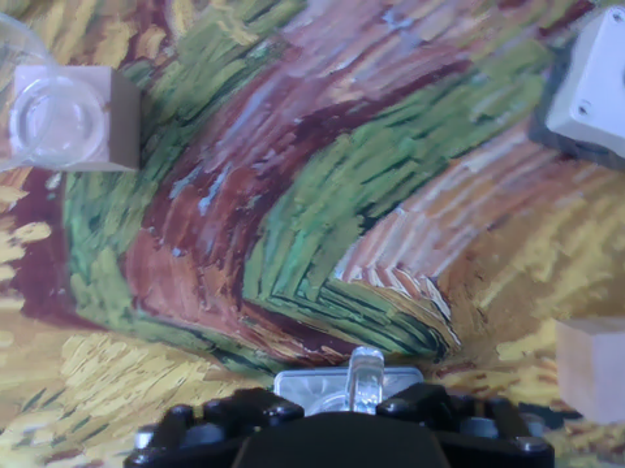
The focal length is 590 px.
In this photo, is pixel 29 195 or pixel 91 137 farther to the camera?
pixel 29 195

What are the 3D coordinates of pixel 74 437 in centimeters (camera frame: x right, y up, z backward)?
(-16.2, -13.9, -41.7)

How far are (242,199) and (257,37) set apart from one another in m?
0.113

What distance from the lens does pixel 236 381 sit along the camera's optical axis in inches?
16.38

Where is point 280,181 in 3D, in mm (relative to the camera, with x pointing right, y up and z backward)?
(-22, 37, -412)

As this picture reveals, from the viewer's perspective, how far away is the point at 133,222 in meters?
0.412

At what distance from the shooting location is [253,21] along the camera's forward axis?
410mm

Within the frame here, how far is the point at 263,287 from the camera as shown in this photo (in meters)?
0.414

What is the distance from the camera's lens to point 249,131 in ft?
1.349

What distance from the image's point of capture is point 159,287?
41.3cm

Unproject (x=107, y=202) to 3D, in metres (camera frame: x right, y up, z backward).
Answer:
(-0.139, 0.022, -0.411)

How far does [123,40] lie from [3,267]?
17.3 cm

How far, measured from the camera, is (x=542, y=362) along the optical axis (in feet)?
1.374

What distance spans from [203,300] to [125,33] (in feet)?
0.627

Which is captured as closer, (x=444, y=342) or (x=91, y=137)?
(x=91, y=137)

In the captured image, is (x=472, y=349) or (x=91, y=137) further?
(x=472, y=349)

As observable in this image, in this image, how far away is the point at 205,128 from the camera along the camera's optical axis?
411 millimetres

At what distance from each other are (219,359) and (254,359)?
0.024 m

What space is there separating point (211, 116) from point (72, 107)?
3.64 inches

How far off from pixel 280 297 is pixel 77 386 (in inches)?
5.90

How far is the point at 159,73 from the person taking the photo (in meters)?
0.410
